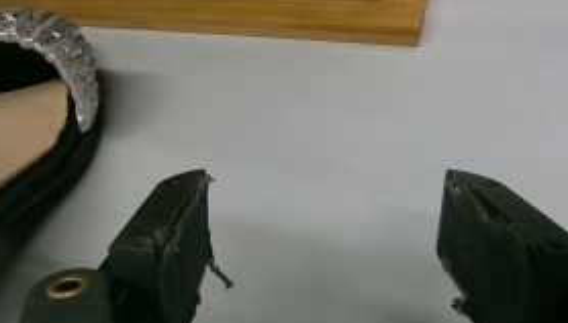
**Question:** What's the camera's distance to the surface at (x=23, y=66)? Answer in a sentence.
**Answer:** The image puts the surface at (x=23, y=66) at a depth of 203 millimeters.

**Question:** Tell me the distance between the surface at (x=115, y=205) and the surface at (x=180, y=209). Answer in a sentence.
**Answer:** Measured in 3D, the distance from the surface at (x=115, y=205) to the surface at (x=180, y=209) is 92 millimeters.

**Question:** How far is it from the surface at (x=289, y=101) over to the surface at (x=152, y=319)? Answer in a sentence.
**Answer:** The actual distance between the surface at (x=289, y=101) and the surface at (x=152, y=319) is close to 127 millimeters.

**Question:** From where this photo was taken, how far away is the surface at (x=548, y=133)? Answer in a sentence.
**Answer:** Measured from the camera, the surface at (x=548, y=133) is 152 millimeters away.

